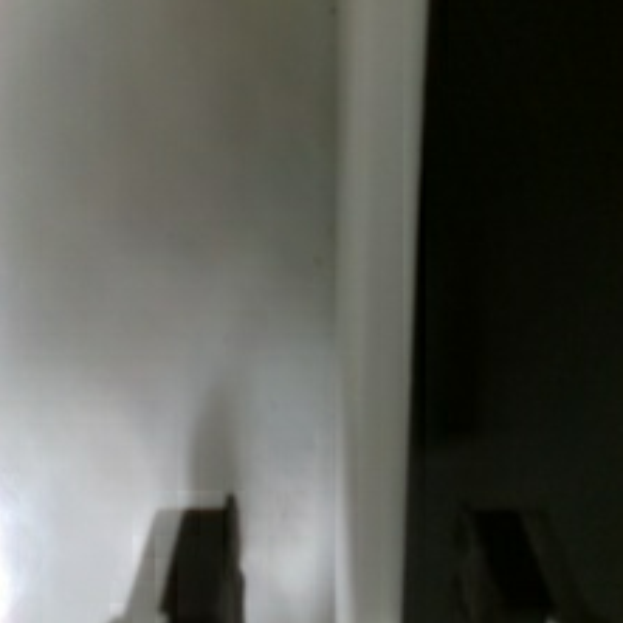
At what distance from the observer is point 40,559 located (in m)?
0.082

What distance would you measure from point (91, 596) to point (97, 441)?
19 millimetres

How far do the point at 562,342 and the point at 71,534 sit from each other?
97 mm

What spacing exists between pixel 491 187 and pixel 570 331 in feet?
0.085

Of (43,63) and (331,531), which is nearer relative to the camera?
(43,63)

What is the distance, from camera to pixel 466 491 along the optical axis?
89 millimetres

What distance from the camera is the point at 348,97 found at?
72mm

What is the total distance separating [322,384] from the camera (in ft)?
0.266

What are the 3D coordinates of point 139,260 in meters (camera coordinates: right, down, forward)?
(-0.028, -0.005, 0.074)

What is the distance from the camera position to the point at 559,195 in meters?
0.084

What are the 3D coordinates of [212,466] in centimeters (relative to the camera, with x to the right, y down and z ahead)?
(-1.8, 1.6, 8.2)

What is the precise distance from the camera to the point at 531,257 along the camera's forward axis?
86 millimetres

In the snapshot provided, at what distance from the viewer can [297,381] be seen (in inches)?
3.17

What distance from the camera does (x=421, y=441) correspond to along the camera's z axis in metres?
0.086

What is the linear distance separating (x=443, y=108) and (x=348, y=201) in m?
0.020

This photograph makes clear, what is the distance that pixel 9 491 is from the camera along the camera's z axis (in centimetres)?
7.9

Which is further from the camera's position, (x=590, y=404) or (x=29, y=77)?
(x=590, y=404)

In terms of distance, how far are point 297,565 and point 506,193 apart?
0.056 meters

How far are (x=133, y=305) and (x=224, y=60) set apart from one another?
2.7cm

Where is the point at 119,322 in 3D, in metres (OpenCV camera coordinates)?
(-0.032, 0.001, 0.075)
